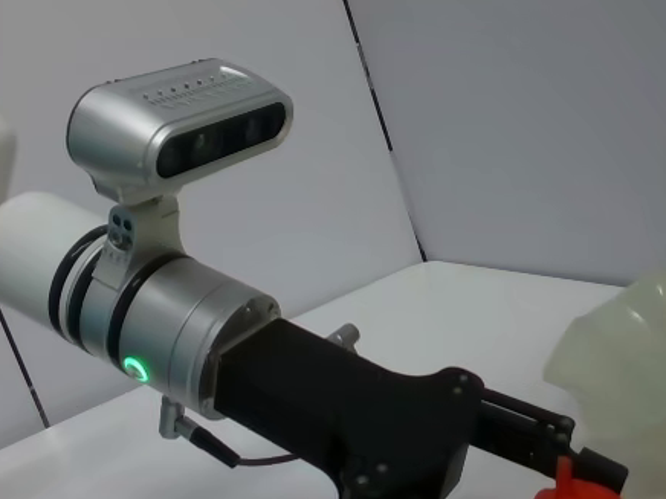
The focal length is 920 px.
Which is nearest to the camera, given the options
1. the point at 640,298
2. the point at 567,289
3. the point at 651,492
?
the point at 651,492

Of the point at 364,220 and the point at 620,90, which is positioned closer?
the point at 620,90

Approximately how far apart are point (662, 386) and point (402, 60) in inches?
17.23

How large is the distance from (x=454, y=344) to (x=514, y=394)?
0.400 feet

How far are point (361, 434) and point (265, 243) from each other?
569 mm

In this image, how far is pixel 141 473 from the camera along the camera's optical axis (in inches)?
24.96

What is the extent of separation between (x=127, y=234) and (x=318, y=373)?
0.096 meters

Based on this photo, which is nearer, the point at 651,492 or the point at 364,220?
the point at 651,492

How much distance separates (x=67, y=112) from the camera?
79.4 cm

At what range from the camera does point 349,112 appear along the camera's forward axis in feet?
2.949

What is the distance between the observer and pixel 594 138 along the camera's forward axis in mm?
668

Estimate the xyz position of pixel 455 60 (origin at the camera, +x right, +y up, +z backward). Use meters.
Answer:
(0.101, 0.156, -0.770)

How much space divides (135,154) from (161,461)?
1.198 feet

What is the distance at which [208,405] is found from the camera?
36.4 centimetres

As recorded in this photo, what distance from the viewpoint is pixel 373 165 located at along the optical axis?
3.005ft

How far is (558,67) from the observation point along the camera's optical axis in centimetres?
66.9

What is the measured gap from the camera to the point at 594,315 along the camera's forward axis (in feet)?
1.662

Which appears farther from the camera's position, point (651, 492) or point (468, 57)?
point (468, 57)

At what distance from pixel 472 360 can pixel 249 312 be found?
1.032ft

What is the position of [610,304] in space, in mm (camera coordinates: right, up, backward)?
(152, -30, -513)

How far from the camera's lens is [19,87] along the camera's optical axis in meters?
0.774

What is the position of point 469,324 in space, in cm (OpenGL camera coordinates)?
(10.7, -5.9, -72.5)

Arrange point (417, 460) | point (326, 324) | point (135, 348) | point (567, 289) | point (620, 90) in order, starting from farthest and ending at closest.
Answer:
point (326, 324) > point (567, 289) > point (620, 90) > point (135, 348) > point (417, 460)
